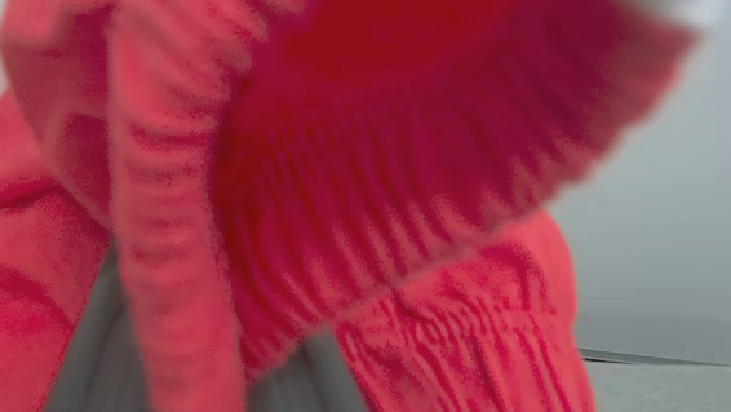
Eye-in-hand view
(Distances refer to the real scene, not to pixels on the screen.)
Query: Tell me how far it is between the spot at pixel (725, 308) and the spot at pixel (639, 345).
Result: approximately 113 mm
Query: Which of the spot at pixel (672, 217) and the spot at pixel (639, 345) is at the front, depth-wise?
Result: the spot at pixel (672, 217)
Query: Range to the spot at pixel (606, 313)?
Result: approximately 932 mm
Query: Looking at this photo, what's the depth of the spot at pixel (725, 308)?
Result: approximately 943 mm
Query: Please determine how far apart the spot at pixel (672, 217) and the spot at pixel (606, 313) are.
Result: approximately 170 mm
